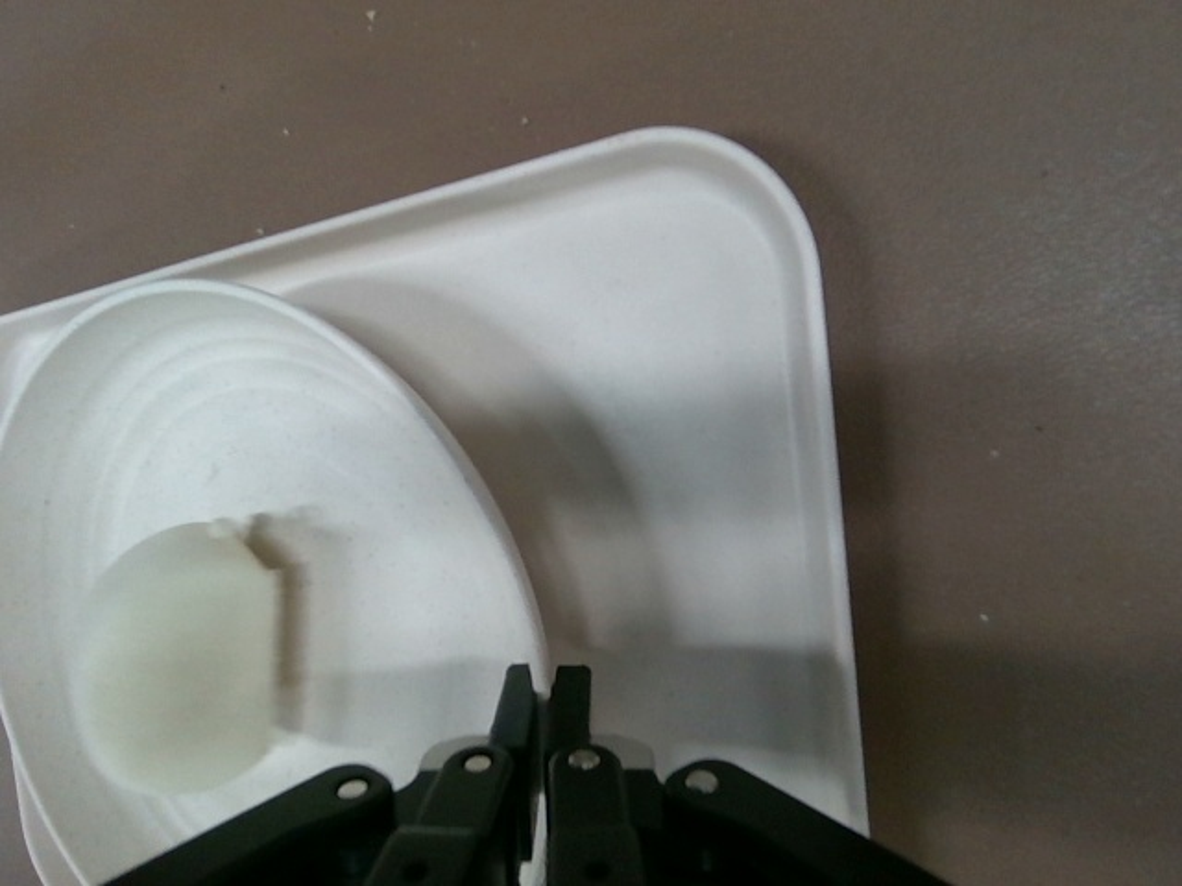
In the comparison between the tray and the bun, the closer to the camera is the tray.
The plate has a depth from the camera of 18 cm.
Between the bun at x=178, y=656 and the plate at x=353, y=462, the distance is 7 cm.
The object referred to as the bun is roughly 7 cm long.
